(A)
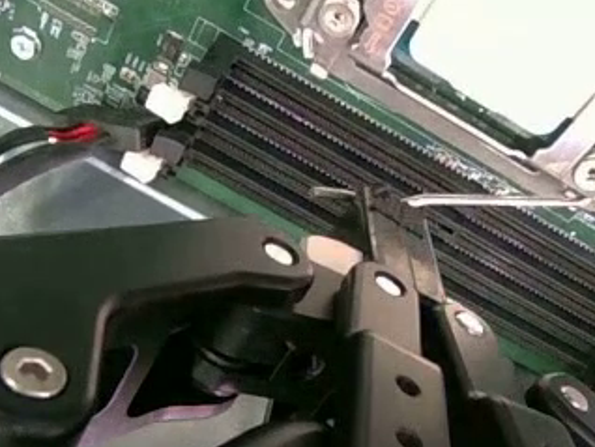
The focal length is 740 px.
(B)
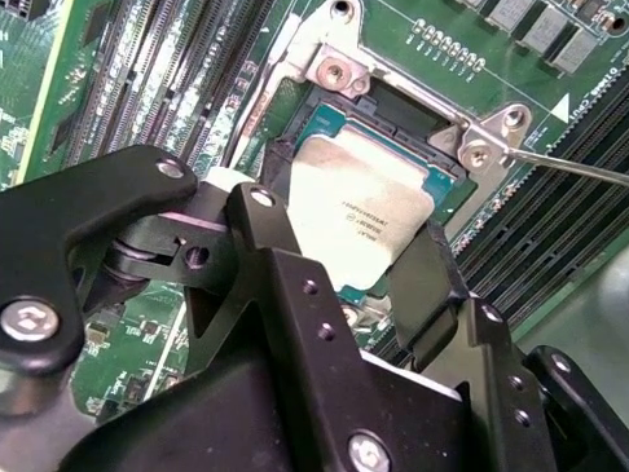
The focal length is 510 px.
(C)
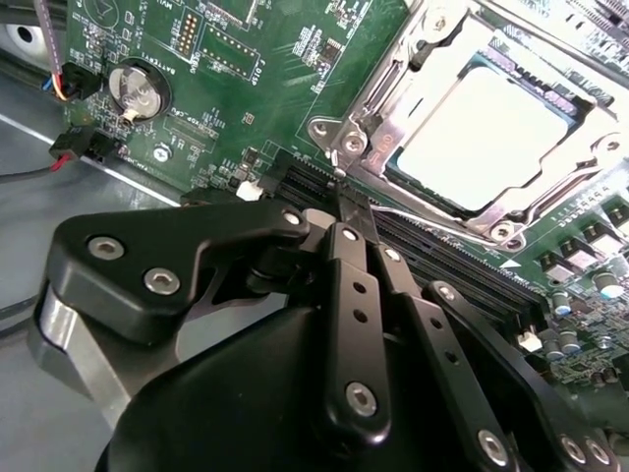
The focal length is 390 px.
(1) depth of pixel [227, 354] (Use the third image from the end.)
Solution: About 11.0 cm
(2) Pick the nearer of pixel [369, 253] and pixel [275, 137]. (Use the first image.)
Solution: Pixel [369, 253]
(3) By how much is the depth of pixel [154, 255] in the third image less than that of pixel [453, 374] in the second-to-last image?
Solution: 2.9 cm
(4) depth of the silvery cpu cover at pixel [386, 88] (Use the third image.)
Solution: About 12.4 cm
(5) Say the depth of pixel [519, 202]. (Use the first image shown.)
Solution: About 18.6 cm
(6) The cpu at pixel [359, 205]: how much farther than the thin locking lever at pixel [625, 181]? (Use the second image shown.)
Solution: About 4.1 cm
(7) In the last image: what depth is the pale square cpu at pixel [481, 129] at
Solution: About 12.5 cm
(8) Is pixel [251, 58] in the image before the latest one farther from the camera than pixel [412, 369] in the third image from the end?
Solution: Yes
